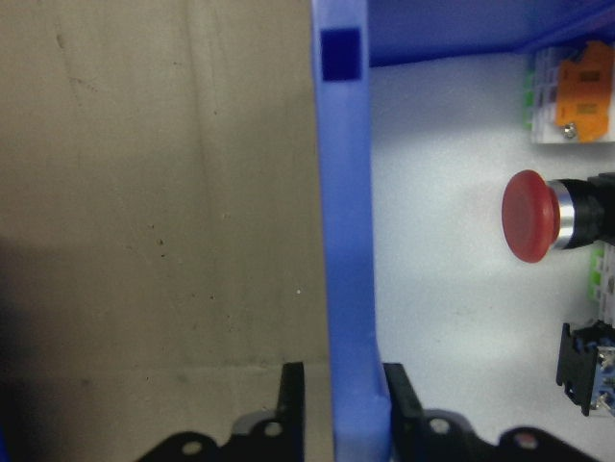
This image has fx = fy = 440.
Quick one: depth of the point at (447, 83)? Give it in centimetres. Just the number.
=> 20.4
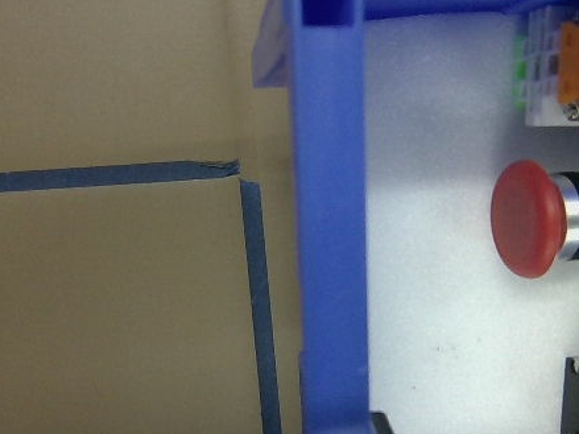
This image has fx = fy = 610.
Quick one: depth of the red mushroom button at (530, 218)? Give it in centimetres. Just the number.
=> 26.8
